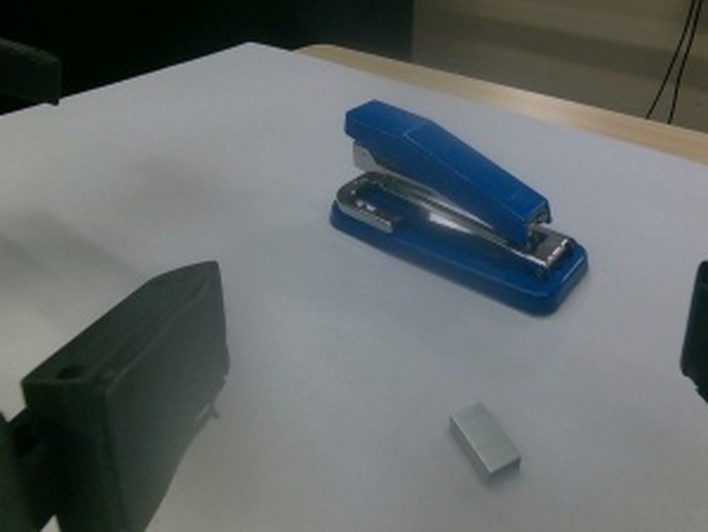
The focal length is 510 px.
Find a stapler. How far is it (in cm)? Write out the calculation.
Position in the image: (455, 203)
Opposite edges: (353, 161), (586, 262)
Size in the image = sqrt((586 - 353)^2 + (262 - 161)^2) = 254 px
Real size: about 13.0 cm
Distance from the camera = focal length * real size / size in the image = 510 * 13.0 / 254 = 26.1 cm
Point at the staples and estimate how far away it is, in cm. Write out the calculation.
Position in the image: (485, 439)
Opposite edges: (461, 410), (507, 473)
Size in the image = sqrt((507 - 461)^2 + (473 - 410)^2) = 78 px
Real size: about 2.5 cm
Distance from the camera = focal length * real size / size in the image = 510 * 2.5 / 78 = 16.3 cm
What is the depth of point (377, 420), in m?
0.183
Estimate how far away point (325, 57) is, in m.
0.592
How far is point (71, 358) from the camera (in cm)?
6.1
